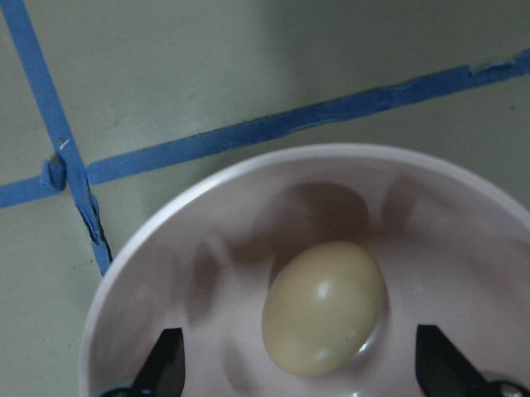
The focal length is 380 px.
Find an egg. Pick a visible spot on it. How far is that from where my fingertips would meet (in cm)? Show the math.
Where the fingertips would meet: at (296, 337), depth: about 16.0 cm
Egg: at (325, 301), depth: about 14.1 cm
Ahead = object depth - fingertip depth = 14.1 - 16.0 = -1.9 cm
Right of the fingertips: about 0.9 cm
Down from the fingertips: about -2.0 cm
Total distance = sqrt(ahead^2 + right^2 + down^2) = sqrt((-1.9)^2 + 0.9^2 + (-2.0)^2) = 2.9 cm
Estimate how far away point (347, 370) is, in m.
0.18
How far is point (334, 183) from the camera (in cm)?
15.3
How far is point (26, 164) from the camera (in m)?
0.17
